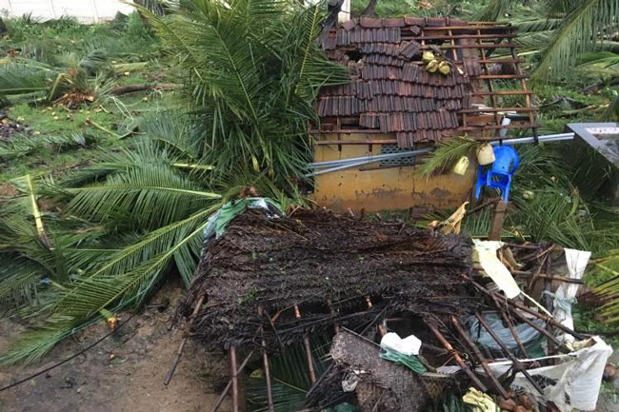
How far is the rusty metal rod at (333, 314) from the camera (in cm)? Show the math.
Endpoints: (329, 299), (338, 332)
Real span: about 26.9 cm
Span in the image = sqrt((338 - 329)^2 + (332 - 299)^2) = 34 px
Focal length: about 490 px
Depth = focal length * real span / span in the image = 490 * 26.9 / 34 = 387.7 cm
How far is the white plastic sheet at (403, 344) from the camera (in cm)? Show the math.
Endpoints: (381, 337), (420, 347)
Real span: about 29.1 cm
Span in the image = sqrt((420 - 381)^2 + (347 - 337)^2) = 40 px
Depth = focal length * real span / span in the image = 490 * 29.1 / 40 = 356.5 cm
